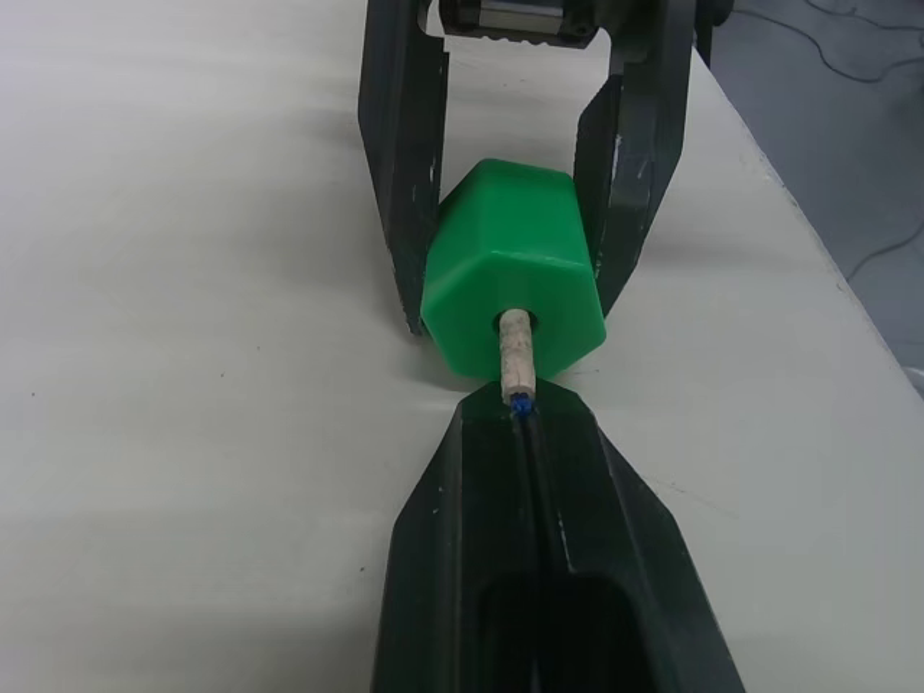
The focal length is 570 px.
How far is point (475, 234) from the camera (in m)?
0.090
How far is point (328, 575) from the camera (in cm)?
8.5
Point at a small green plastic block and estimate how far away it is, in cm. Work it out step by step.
Location: (508, 249)
Edge pixels: (426, 270), (591, 266)
Span in the image = sqrt((591 - 426)^2 + (270 - 266)^2) = 165 px
True span ≈ 2.7 cm
Distance from the camera = focal length * true span / span in the image = 570 * 2.7 / 165 = 9.3 cm
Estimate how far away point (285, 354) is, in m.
0.109
